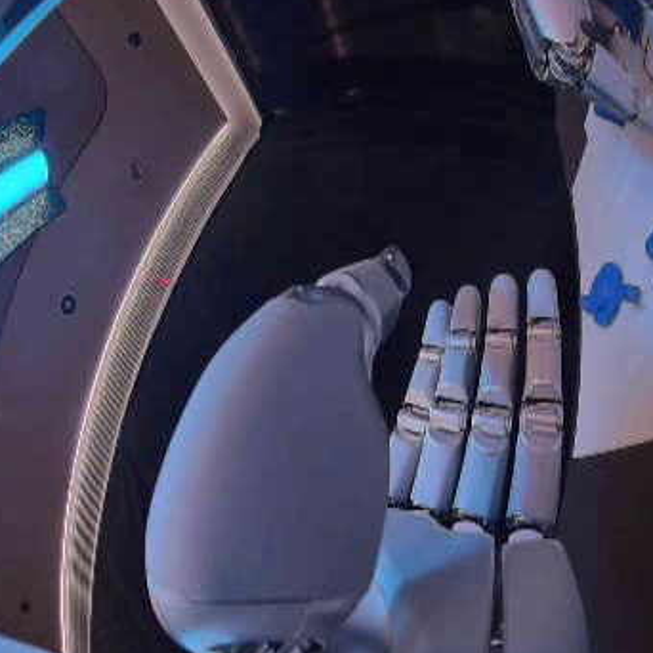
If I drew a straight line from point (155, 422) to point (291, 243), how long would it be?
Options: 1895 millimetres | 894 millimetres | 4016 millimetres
894 millimetres
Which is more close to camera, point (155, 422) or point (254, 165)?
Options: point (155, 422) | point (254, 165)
point (155, 422)
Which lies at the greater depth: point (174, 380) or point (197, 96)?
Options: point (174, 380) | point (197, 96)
point (197, 96)
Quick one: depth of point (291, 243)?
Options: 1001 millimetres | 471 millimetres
1001 millimetres
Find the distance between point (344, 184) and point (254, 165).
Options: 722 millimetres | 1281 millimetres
722 millimetres
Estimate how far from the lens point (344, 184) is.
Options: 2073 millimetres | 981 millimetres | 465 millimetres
981 millimetres
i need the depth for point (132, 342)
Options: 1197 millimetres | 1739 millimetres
1197 millimetres
